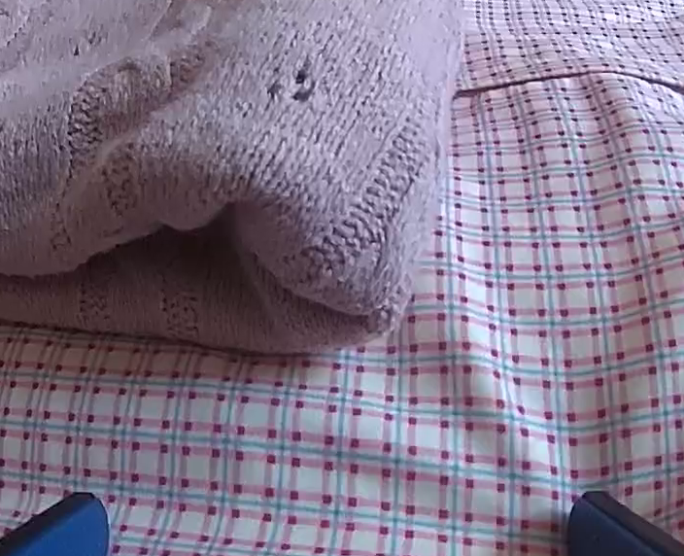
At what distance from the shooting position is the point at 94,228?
0.145m

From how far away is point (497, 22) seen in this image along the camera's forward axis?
28.9cm

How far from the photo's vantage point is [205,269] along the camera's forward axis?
15.8 centimetres

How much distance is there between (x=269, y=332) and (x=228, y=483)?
0.034m

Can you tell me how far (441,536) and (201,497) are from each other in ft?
0.163

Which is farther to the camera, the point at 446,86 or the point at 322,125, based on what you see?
the point at 446,86

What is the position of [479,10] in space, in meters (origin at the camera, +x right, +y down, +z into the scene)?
(0.060, -0.117, 0.298)

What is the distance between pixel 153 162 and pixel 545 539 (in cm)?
10.5

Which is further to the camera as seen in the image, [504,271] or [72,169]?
[504,271]

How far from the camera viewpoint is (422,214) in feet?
0.489

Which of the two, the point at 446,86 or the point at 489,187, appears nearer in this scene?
the point at 446,86

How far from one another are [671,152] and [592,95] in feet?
0.126

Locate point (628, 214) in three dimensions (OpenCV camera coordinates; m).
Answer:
(0.078, -0.018, 0.187)

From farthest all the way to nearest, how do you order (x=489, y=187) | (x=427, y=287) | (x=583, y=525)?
(x=489, y=187) → (x=427, y=287) → (x=583, y=525)

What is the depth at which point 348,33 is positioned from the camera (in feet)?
0.486

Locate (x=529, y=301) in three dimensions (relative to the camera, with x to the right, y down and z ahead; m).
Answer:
(0.045, 0.005, 0.171)

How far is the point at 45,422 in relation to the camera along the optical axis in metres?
0.158

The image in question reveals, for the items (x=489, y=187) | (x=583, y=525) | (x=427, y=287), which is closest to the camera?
(x=583, y=525)

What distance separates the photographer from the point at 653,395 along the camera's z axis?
150 mm

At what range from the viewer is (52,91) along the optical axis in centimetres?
15.6

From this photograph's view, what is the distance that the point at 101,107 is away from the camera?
0.485 ft

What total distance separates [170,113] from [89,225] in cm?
3.0

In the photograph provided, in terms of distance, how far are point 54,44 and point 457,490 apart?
0.525 ft
